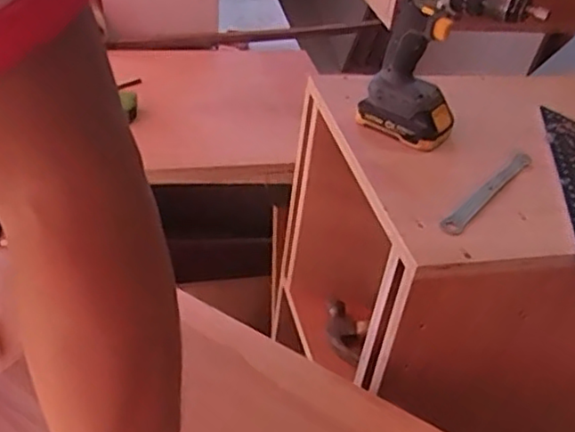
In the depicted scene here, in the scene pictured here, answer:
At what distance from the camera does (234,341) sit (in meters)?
0.665

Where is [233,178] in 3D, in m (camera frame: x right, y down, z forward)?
(-0.091, -0.062, 1.087)

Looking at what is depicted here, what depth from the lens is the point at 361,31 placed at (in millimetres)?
1486

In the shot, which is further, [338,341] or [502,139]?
[338,341]

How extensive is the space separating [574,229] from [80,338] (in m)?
0.571

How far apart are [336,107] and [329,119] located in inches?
0.77

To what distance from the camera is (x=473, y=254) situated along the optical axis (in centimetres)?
64.2

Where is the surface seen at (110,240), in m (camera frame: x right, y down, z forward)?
(-0.077, 0.011, 0.278)

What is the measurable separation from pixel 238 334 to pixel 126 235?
40.9 centimetres

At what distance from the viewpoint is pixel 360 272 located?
991 mm

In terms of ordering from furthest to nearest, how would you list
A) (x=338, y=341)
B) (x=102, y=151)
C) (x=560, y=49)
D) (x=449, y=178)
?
(x=560, y=49), (x=338, y=341), (x=449, y=178), (x=102, y=151)

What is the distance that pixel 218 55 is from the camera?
1.421m

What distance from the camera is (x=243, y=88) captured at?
4.246ft

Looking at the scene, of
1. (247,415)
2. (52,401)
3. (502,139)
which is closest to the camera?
(52,401)

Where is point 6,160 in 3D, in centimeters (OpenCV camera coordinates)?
(-10.9, -2.1, 25.1)

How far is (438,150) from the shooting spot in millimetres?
808

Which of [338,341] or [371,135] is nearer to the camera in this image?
[371,135]

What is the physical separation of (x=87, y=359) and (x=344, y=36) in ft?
4.447

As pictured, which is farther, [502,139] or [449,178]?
[502,139]

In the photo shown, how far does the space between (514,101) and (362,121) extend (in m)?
0.267

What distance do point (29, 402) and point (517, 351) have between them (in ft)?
1.790

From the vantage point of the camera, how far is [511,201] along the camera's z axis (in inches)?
28.65

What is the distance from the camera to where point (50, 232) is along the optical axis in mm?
265
